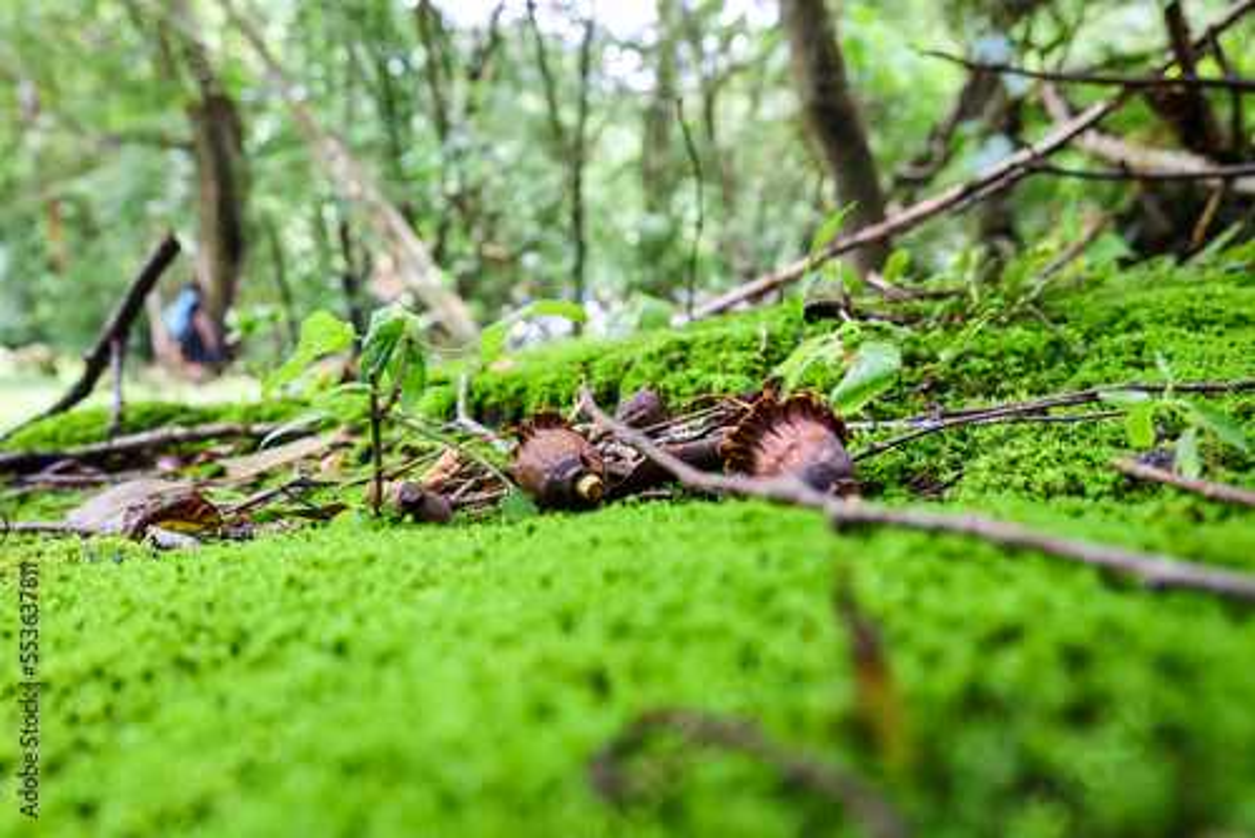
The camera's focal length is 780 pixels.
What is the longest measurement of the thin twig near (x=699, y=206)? 0.139 m
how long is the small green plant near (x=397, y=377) 0.092 m
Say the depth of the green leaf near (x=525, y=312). 0.220 m
